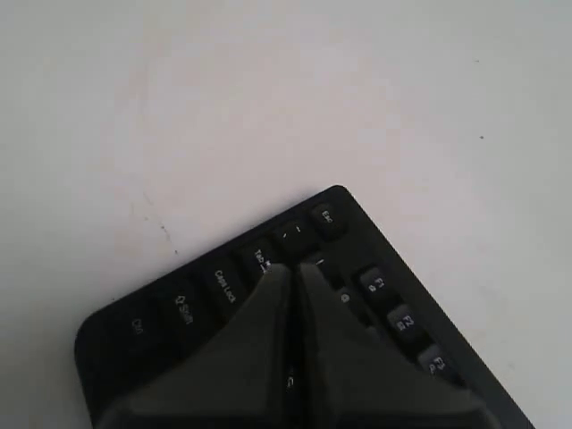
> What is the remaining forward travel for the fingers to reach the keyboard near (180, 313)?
roughly 5.2 cm
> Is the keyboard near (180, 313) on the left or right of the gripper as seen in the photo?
left
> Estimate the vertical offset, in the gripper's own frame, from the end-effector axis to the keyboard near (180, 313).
3.4 cm down
